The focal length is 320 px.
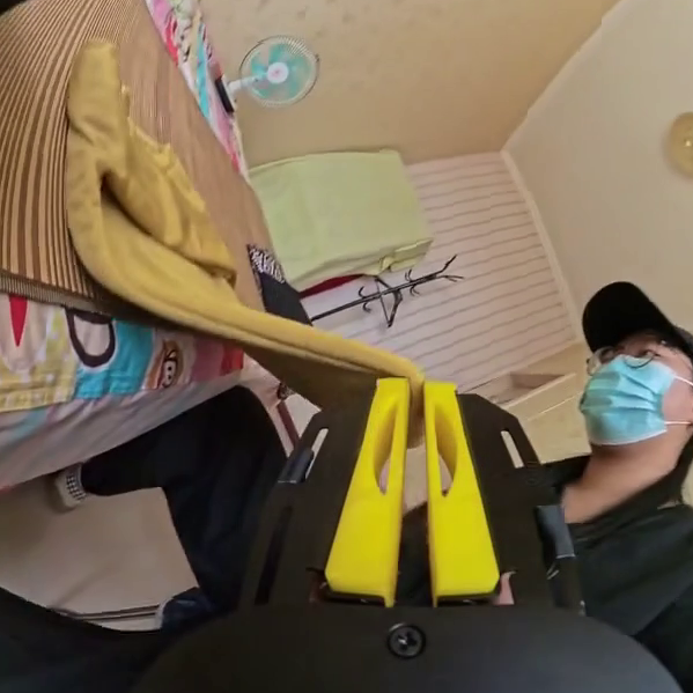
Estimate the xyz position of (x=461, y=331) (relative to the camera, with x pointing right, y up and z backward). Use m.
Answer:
(1.037, 0.154, -2.861)

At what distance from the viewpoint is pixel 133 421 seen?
17.21 inches

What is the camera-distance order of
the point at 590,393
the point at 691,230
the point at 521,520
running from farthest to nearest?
the point at 691,230, the point at 590,393, the point at 521,520

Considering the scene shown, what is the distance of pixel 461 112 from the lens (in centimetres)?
223.8

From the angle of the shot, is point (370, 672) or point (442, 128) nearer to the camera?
point (370, 672)

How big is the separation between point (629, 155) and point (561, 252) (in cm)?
126.1

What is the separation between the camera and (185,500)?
1.630 feet

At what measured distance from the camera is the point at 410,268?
9.372 ft

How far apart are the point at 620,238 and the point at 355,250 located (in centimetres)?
210.0

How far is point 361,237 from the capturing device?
2470 millimetres

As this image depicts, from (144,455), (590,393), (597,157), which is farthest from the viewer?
(597,157)

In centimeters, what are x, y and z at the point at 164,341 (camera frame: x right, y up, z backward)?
(-22.7, 1.1, -38.3)

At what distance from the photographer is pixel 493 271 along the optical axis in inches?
112.87

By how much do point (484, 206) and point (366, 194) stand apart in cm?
125.8

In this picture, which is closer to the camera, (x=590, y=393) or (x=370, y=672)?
(x=370, y=672)

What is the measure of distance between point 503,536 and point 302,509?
0.049 m

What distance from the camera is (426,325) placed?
2.869 meters

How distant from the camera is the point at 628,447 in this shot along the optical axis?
1.028 ft

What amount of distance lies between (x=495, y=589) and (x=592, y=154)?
3.008 meters

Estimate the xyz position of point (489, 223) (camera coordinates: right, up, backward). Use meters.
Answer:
(1.344, 1.246, -2.890)

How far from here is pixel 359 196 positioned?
248.9 cm

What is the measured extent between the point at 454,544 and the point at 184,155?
918mm
